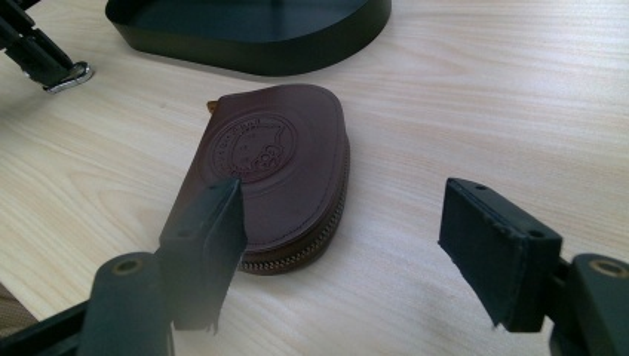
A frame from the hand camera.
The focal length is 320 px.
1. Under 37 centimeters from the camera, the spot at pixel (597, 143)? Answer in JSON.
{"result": true}
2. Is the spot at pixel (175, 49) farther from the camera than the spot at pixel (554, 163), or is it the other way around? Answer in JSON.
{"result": "spot at pixel (175, 49)"}
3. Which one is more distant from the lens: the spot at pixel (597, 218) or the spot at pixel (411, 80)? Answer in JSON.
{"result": "spot at pixel (411, 80)"}
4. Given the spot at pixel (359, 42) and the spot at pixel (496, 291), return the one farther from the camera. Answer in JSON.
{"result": "spot at pixel (359, 42)"}
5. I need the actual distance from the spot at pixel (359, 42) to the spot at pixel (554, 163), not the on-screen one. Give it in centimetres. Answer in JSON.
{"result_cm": 14.6}
